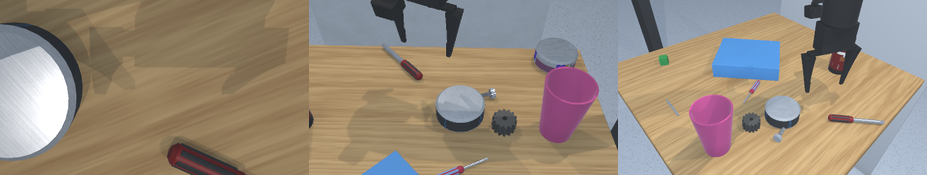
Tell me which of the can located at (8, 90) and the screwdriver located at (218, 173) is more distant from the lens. the screwdriver
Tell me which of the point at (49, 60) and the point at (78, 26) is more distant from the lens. the point at (78, 26)
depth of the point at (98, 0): approximately 21.2 centimetres
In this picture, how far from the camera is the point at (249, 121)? approximately 24.0 centimetres
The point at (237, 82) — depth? approximately 23.2 centimetres
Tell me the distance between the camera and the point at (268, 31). approximately 22.5 centimetres
